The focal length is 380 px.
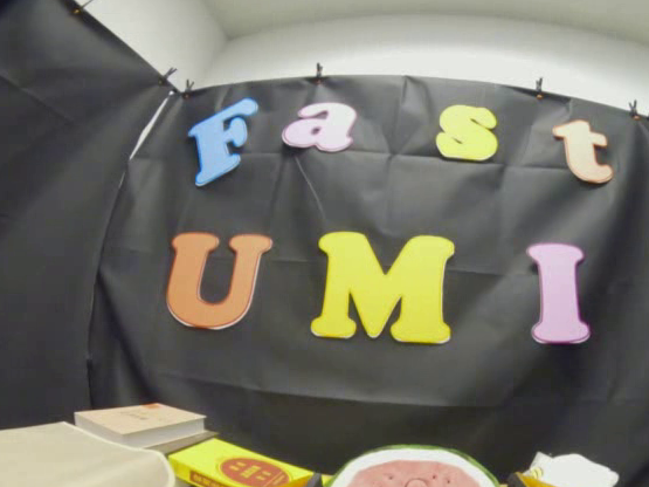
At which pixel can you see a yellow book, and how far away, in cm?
(239,467), 56.4 cm

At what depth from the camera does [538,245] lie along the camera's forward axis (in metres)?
0.892

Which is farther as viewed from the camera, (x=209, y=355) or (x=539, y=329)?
(x=209, y=355)

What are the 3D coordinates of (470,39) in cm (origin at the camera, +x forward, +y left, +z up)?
(127.5, -50.5, 102.1)

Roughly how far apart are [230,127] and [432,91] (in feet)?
2.345

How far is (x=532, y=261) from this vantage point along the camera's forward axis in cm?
88.4

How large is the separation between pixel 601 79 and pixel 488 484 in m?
1.609

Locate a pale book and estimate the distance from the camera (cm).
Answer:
(142, 423), 62.9 cm

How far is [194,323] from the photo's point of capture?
1.037m

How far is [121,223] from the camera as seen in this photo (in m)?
1.206

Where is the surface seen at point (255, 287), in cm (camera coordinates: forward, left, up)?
(104.3, 19.6, -13.2)

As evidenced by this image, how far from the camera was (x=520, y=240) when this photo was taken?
91.9 centimetres

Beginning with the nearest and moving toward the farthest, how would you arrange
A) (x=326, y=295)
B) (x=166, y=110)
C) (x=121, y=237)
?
(x=326, y=295)
(x=121, y=237)
(x=166, y=110)

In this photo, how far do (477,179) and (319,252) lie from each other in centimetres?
50.5

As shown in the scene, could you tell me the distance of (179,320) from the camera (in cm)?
105.2

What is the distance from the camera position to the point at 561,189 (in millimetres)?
943

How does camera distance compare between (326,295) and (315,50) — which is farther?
(315,50)

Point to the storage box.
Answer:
[52, 485]

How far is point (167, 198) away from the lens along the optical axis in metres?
1.239

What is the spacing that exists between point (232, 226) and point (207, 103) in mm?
685
